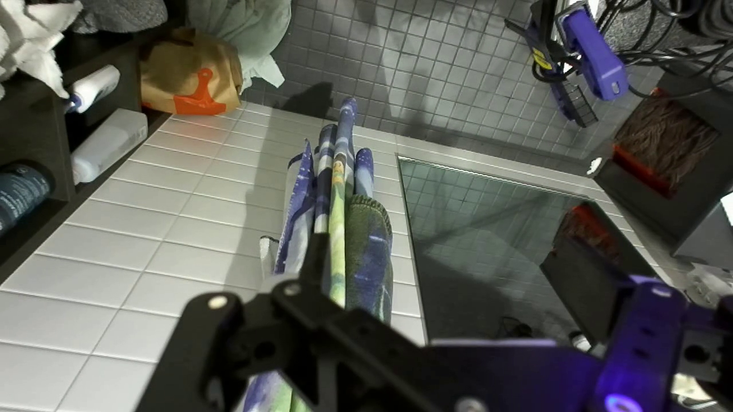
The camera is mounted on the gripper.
<question>How far is point (633, 269) away from the towel seen at (366, 258)?</question>
<answer>93.4 cm.</answer>
<question>Which has the lower depth value, the towel seen at (366, 258) or point (281, 104)?</question>
<answer>The towel seen at (366, 258).</answer>
<question>Distance of point (138, 80) from the lens?</question>
<answer>89.4 cm.</answer>
<question>Measure how much further back point (425, 145) is relative to point (633, 269).</question>
<answer>23.1 cm.</answer>
